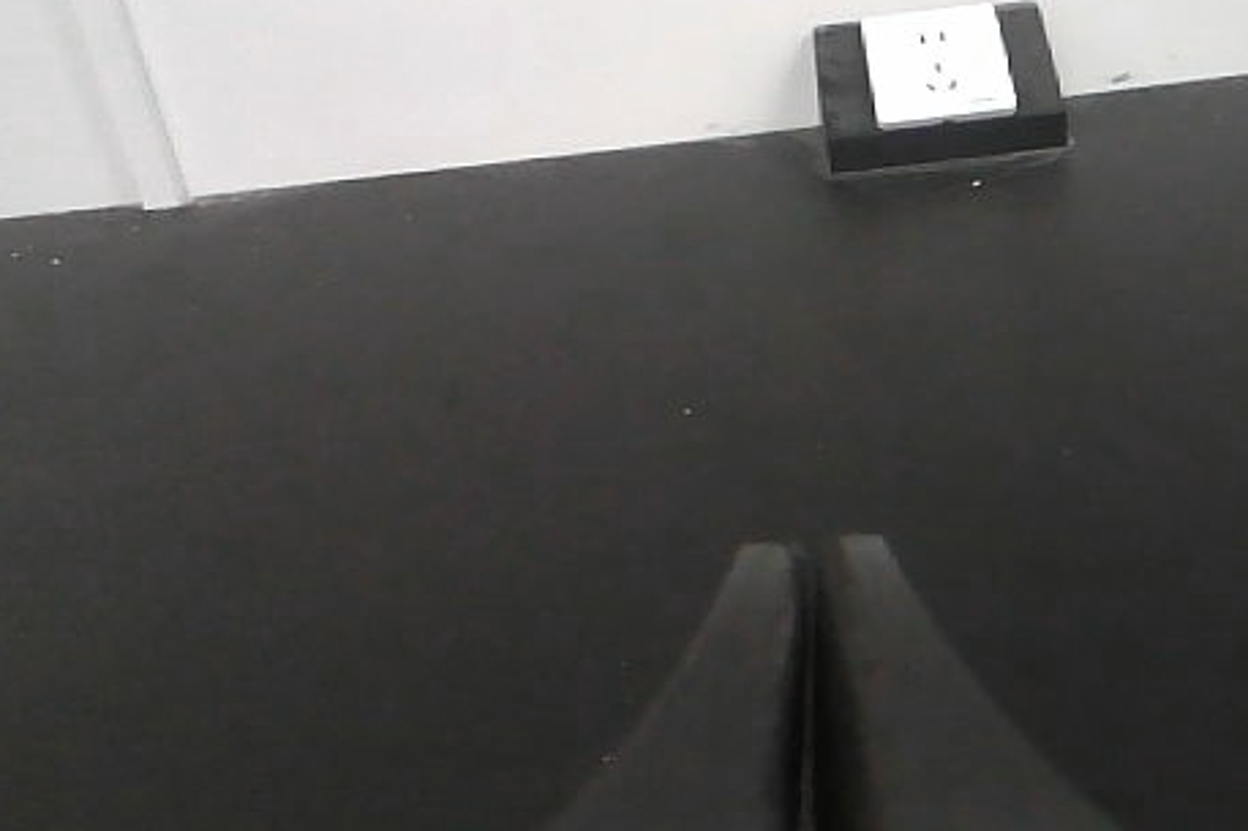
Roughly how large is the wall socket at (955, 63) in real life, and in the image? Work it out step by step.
Actual size ≈ 8.6 cm
Opposite edges: (869, 74), (1007, 57)
Size in the image = sqrt((1007 - 869)^2 + (74 - 57)^2) = 139 px
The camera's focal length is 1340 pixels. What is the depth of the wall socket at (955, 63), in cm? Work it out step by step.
Distance from the camera = focal length * actual size / size in the image = 1340 * 8.6 / 139 = 82.9 cm
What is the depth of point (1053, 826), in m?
0.073
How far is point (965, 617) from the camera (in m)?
0.454
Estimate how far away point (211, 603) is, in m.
0.503
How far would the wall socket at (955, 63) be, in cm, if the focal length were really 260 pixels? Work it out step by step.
Distance from the camera = focal length * actual size / size in the image = 260 * 8.6 / 139 = 16.1 cm
